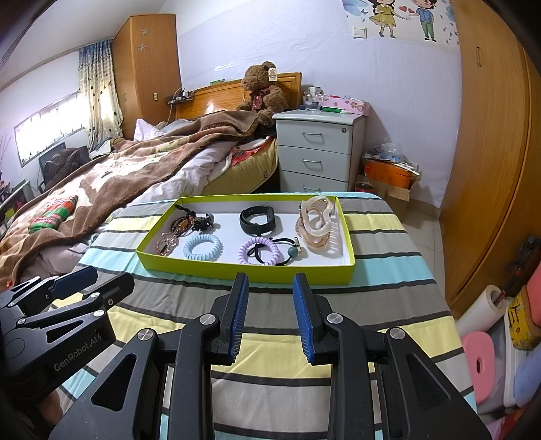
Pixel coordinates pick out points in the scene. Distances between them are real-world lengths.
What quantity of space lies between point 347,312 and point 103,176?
3.654 feet

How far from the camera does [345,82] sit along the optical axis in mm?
1002

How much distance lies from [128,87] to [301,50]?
1.770 meters

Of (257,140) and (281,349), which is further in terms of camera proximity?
(257,140)

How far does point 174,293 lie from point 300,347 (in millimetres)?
153

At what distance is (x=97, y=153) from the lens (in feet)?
5.291

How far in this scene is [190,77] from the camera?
1618mm

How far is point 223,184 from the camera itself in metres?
0.843

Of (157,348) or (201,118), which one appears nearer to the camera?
(157,348)

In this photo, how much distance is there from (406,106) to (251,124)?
0.930 m

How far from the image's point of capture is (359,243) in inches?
10.51

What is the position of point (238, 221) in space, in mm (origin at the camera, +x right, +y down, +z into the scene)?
(-48, -9, 325)

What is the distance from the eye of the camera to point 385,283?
208mm

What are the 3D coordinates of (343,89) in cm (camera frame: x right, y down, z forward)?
(46.6, -86.1, 103.3)

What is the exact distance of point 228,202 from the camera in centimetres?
34.1

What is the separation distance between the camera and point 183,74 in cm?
163.3
